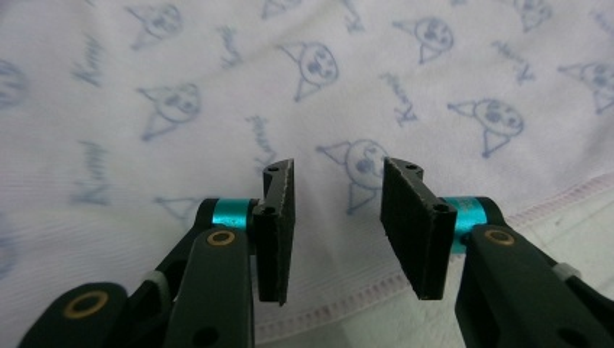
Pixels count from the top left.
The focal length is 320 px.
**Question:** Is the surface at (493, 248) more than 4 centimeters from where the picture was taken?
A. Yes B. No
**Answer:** A

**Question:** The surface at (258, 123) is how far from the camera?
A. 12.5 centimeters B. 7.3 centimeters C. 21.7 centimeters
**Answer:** A

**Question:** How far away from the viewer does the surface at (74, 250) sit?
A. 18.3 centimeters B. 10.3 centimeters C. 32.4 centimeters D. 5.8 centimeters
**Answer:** B

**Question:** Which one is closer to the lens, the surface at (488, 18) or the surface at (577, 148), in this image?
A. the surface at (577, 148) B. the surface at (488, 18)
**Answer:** A

